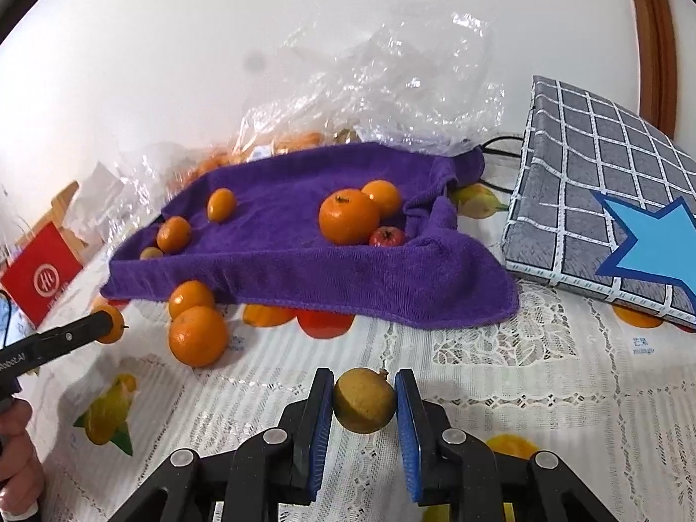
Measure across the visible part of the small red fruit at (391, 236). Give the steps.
Real size: about 2.2 cm
Opposite edges: (370, 236), (404, 236)
Apparent size = 404 - 370 = 34 px
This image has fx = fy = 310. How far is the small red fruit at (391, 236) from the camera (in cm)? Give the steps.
Distance = focal length * real size / apparent size = 310 * 2.2 / 34 = 20.1 cm
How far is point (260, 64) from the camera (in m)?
0.398
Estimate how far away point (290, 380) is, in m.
0.157
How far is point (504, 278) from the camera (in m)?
0.159
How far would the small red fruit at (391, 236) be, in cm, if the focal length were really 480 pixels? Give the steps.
Distance = focal length * real size / apparent size = 480 * 2.2 / 34 = 31.1 cm
